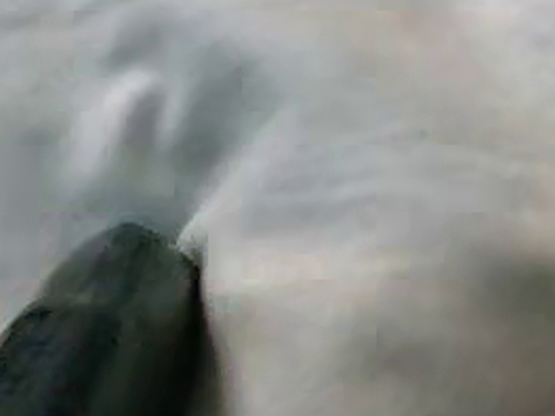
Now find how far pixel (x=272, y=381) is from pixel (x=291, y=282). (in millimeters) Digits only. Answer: 10
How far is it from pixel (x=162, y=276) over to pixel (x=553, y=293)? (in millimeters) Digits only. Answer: 39
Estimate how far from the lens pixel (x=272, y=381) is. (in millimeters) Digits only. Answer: 87
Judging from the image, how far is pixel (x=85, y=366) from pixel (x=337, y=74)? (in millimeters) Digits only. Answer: 39
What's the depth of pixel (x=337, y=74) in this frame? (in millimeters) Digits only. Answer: 90
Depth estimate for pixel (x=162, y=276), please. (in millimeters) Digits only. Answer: 88
